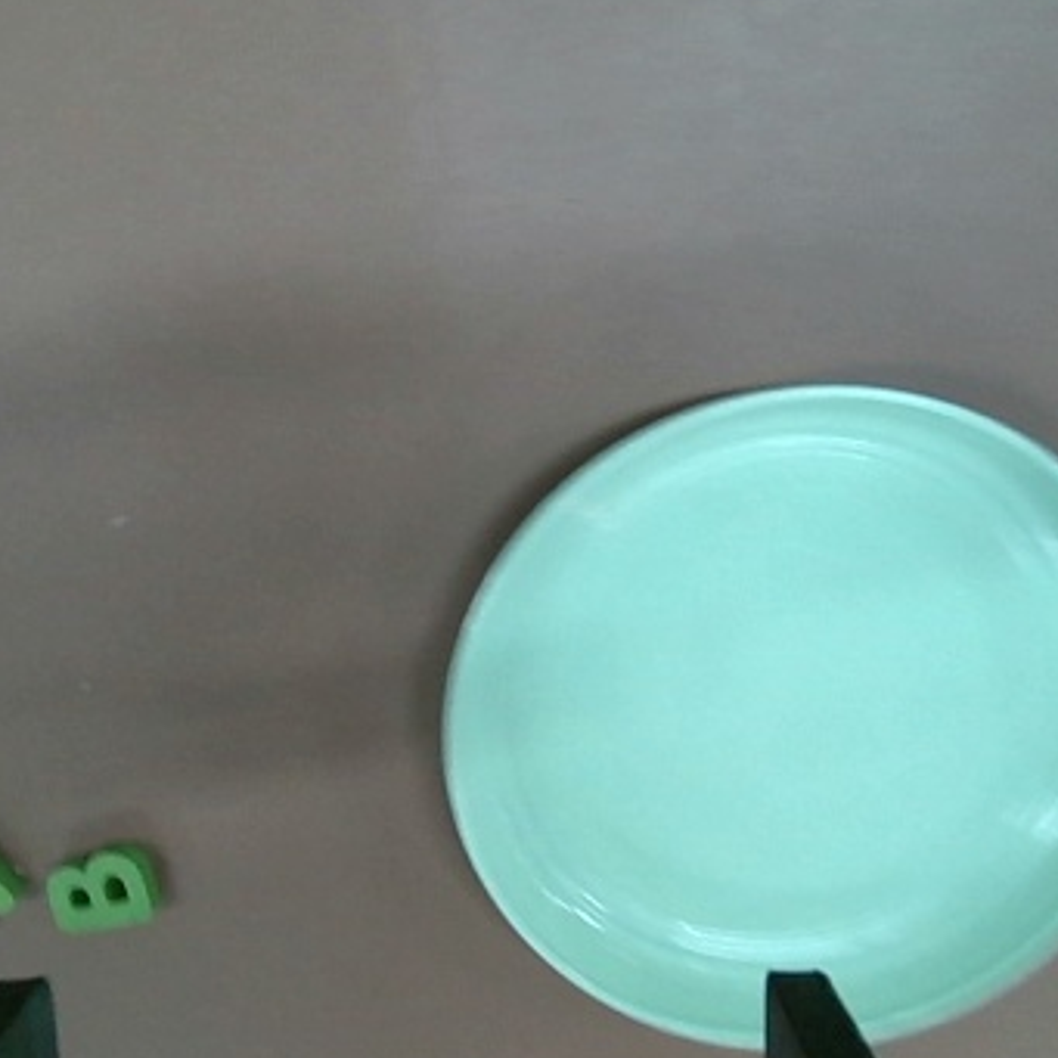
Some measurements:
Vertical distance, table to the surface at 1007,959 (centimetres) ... 2.5
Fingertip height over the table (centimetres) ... 18.9
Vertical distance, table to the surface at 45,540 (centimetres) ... 0.0
